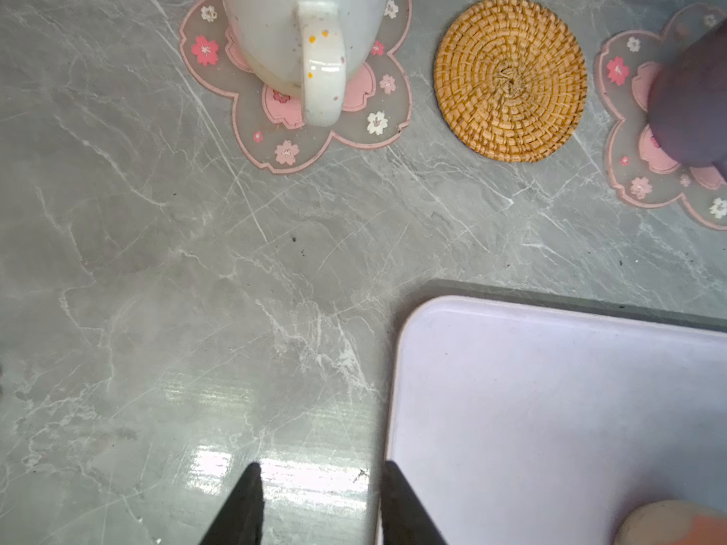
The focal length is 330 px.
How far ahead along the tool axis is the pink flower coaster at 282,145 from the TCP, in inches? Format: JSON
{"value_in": 6.7}

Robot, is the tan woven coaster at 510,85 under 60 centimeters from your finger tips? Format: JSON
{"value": true}

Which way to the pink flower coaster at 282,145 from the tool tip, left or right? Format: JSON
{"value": "left"}

